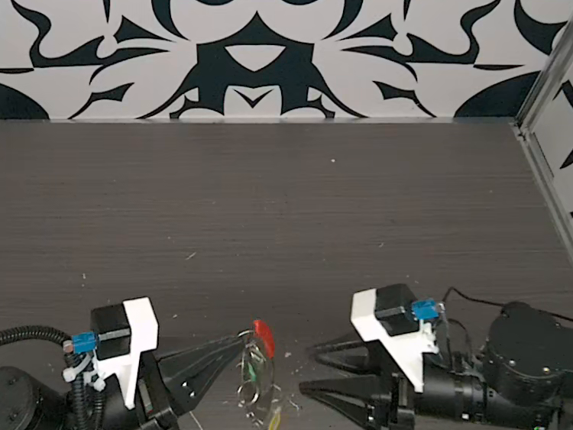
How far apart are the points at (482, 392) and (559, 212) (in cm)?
80.3
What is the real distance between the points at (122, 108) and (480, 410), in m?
0.95
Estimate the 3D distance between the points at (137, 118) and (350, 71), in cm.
46.4
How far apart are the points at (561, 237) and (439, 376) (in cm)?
74.6
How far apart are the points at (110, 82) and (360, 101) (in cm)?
53.1
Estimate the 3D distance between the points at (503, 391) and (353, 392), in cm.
11.7
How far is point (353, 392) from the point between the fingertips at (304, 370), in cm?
6.4
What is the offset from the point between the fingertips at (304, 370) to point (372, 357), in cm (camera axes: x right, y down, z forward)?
6.3, -1.3, -0.4
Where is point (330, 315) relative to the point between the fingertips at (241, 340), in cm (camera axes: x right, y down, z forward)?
7.1, -3.4, -5.0
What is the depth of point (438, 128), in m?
1.26
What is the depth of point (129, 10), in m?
1.07
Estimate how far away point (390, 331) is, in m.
0.46
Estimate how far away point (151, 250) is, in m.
1.03
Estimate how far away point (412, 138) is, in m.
1.24
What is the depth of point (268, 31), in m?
1.12
